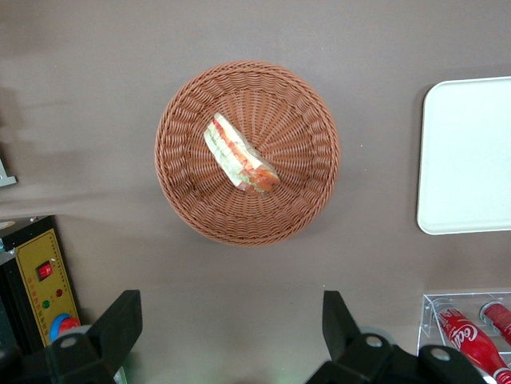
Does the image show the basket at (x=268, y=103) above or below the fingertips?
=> above
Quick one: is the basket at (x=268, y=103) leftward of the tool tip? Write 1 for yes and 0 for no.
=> 0
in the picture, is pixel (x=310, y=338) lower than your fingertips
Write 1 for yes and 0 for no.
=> 1
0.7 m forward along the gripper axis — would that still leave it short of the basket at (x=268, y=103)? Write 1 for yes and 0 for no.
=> 0
